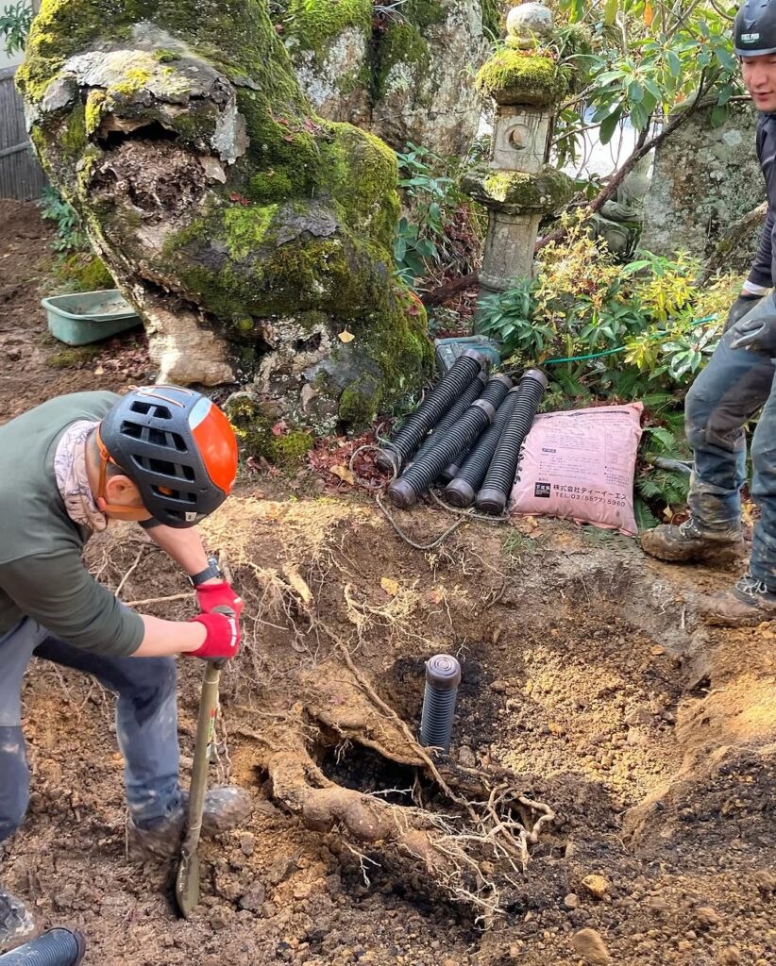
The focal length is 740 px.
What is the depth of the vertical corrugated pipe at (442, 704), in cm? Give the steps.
Opposite edges: (445, 654), (436, 749)
Real span ≈ 36.1 cm
Span in pixels = √((445 - 436)² + (749 - 654)²) = 95 px
Depth = focal length · real span / span in pixels = 740 · 36.1 / 95 = 281.2 cm
